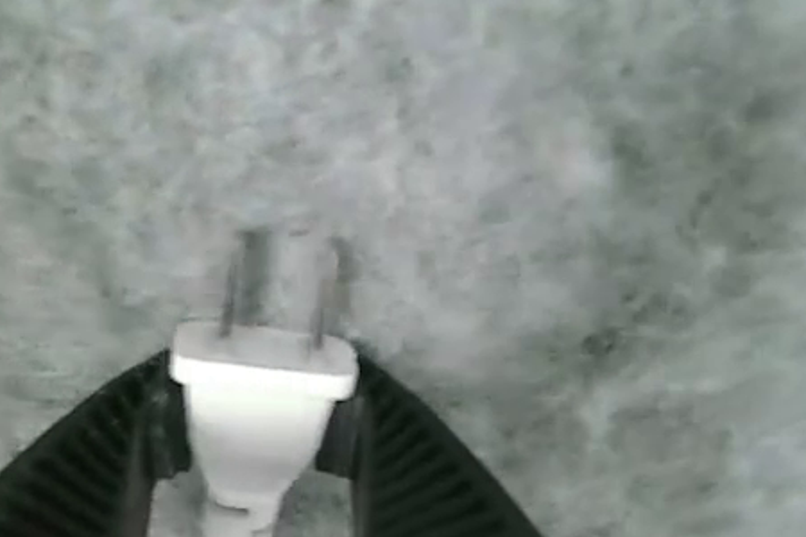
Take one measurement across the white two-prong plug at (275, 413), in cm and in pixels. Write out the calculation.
Physical size ≈ 2.1 cm
Endpoints: (188, 427), (335, 404)
Apparent size = √((335 - 188)² + (427 - 404)²) = 149 px
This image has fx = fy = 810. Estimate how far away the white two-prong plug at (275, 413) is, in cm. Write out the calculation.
Distance = focal length · physical size / apparent size = 810 · 2.1 / 149 = 11.4 cm
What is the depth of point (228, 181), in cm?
10.6
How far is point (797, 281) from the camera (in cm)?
11.5
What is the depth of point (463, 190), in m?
0.11
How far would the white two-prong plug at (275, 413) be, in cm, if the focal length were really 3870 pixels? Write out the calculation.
Distance = focal length · physical size / apparent size = 3870 · 2.1 / 149 = 54.5 cm
